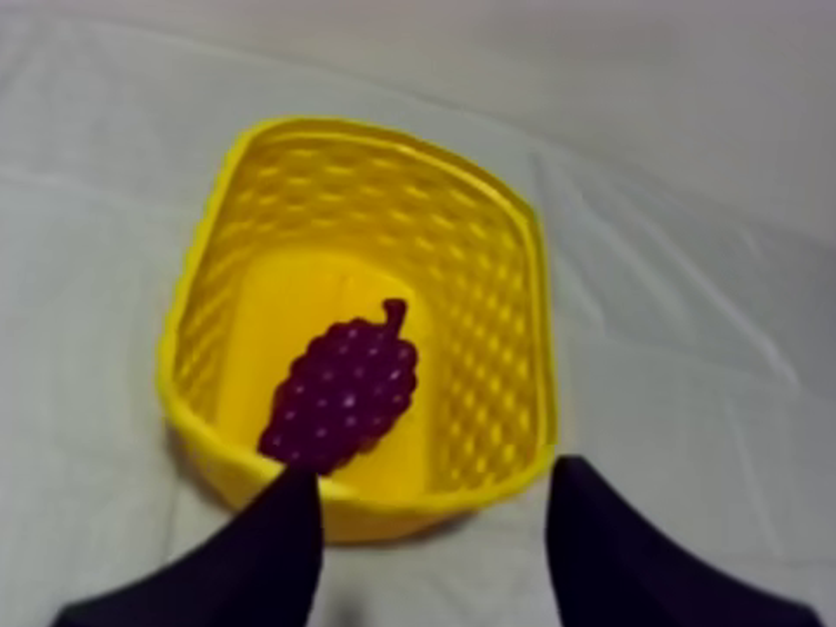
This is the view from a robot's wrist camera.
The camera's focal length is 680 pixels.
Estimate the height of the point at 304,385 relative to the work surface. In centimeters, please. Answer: Its height is 3.8 centimeters.
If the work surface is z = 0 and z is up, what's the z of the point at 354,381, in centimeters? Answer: Its height is 4.5 centimeters.
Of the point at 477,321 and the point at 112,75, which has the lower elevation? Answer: It's the point at 112,75.
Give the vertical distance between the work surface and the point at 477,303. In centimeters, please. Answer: It's 4.4 centimeters up.
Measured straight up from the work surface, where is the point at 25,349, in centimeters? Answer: It's 0.0 centimeters up.
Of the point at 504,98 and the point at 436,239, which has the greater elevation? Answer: It's the point at 436,239.
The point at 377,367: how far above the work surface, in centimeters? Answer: It's 4.6 centimeters up.
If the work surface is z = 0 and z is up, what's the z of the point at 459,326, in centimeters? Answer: Its height is 2.6 centimeters.
